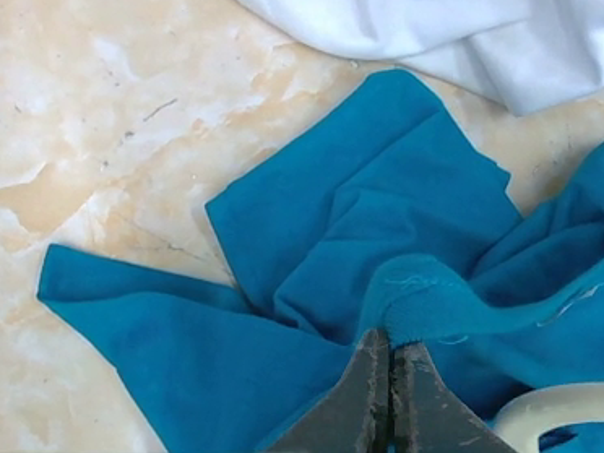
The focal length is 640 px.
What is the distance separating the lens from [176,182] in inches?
12.70

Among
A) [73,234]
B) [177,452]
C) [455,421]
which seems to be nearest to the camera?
[455,421]

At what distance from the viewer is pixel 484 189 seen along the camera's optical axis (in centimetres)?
32.0

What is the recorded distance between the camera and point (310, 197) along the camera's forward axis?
1.018 feet

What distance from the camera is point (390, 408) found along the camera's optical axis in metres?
0.098

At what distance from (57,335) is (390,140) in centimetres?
18.1

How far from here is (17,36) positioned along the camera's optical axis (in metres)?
0.326

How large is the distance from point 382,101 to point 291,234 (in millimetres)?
80

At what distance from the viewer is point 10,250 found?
31.0cm

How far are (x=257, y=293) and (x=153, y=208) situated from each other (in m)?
0.065

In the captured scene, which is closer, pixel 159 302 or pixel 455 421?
pixel 455 421

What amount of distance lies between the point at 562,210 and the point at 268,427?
0.584 feet

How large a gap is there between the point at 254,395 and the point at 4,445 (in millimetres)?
113

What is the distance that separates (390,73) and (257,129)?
0.073m

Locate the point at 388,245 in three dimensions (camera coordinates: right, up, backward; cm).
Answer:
(4.0, -0.9, -29.2)

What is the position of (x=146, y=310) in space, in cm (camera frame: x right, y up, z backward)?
(-6.9, -3.9, -29.8)

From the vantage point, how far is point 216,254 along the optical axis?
1.045 feet

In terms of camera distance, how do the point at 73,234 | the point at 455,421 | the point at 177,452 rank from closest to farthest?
1. the point at 455,421
2. the point at 177,452
3. the point at 73,234

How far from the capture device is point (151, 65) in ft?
1.086

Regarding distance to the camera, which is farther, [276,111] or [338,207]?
[276,111]

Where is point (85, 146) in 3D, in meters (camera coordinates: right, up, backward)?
(-0.102, 0.037, -0.321)

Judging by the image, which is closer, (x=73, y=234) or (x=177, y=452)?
(x=177, y=452)

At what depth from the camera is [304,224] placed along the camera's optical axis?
310 mm
